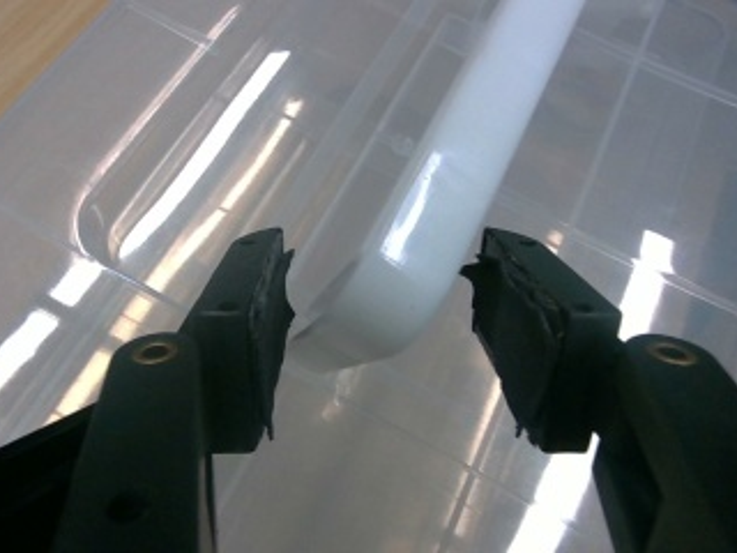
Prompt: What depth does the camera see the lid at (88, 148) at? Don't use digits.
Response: thirty-one centimetres

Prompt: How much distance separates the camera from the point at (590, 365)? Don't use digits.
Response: eight centimetres

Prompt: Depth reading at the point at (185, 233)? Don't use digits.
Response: thirty centimetres

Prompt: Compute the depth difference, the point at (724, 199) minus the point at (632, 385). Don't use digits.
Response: twenty-nine centimetres

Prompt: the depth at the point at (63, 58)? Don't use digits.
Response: thirty-three centimetres

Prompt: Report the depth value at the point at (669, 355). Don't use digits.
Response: seven centimetres

